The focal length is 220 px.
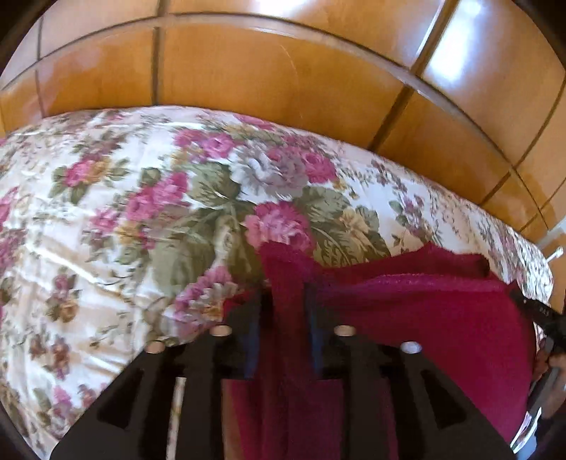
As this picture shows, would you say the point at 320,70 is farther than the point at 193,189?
Yes

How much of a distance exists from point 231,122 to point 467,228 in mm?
371

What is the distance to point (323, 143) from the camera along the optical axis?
0.880 feet

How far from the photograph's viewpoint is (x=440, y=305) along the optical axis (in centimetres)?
13.2

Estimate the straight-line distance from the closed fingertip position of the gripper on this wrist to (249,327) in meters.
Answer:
0.050

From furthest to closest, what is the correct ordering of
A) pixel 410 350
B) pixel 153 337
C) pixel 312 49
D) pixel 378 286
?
1. pixel 312 49
2. pixel 378 286
3. pixel 153 337
4. pixel 410 350

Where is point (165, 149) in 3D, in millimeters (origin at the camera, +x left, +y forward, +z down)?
(112, 175, -83)

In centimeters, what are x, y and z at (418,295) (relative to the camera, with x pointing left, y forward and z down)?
(-9.8, 13.2, 4.3)

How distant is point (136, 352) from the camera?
3.63 inches

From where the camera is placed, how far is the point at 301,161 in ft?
0.690

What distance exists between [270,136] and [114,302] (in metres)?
0.220

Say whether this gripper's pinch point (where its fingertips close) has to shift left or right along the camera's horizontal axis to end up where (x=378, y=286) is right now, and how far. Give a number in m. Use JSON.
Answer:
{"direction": "right", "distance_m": 0.061}

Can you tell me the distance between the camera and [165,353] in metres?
0.063

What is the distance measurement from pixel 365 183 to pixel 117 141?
274 mm

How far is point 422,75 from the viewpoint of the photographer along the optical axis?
0.698 feet

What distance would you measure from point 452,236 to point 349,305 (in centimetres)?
20.5

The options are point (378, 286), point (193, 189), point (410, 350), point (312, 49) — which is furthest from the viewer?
point (312, 49)

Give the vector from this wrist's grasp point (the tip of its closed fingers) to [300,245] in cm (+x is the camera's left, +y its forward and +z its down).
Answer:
(-1.3, 2.9, -2.8)

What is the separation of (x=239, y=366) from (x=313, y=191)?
15.7 centimetres

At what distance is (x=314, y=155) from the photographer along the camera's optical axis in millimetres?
224

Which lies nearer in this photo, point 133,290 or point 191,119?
point 133,290

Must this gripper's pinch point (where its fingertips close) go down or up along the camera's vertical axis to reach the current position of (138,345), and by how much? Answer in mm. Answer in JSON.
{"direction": "down", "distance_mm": 29}

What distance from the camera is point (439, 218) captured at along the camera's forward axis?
232 millimetres

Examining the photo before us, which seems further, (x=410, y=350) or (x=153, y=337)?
(x=153, y=337)

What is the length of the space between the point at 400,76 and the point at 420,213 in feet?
0.695

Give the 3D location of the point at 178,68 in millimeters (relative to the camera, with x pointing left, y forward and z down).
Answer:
(160, 232, -258)

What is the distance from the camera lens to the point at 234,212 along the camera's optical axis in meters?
0.159
